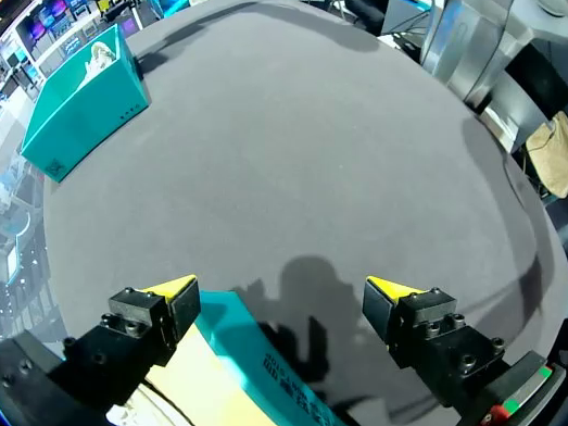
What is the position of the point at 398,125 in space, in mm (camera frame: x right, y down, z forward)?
(201, -152, 348)

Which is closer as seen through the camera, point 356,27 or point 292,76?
point 292,76

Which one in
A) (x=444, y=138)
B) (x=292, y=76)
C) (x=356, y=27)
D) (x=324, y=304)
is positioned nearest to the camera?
(x=324, y=304)

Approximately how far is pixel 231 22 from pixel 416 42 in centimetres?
91.9

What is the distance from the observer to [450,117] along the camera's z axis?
14.01 inches

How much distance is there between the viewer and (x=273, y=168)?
0.33 m

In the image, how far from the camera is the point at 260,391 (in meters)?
0.12

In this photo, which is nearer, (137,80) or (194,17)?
(137,80)

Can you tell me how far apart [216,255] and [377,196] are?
23.3 centimetres

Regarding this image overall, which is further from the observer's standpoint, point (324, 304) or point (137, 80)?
point (137, 80)

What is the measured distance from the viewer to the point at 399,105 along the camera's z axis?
364 mm

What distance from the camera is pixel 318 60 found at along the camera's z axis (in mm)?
414

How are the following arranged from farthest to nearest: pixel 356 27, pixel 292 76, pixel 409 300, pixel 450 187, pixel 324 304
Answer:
pixel 356 27, pixel 292 76, pixel 450 187, pixel 324 304, pixel 409 300

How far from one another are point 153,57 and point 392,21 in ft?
4.18

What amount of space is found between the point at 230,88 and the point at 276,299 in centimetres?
37.7

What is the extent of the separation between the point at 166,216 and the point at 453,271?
428 mm

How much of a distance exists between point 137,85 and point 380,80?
0.50 meters

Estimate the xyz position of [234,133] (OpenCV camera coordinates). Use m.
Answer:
(-0.082, -0.128, 0.350)

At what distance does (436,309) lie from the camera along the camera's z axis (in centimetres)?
6.5

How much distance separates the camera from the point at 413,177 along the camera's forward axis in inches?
12.34

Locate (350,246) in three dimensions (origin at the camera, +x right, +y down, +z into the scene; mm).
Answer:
(84, 43, 285)

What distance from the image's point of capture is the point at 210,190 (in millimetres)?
318

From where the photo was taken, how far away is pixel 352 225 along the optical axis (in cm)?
29.3
